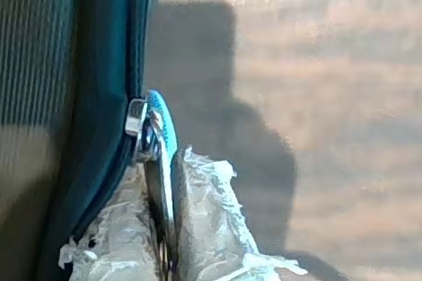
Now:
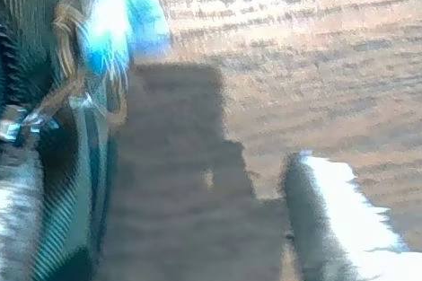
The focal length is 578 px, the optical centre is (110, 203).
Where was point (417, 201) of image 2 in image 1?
[360, 117]
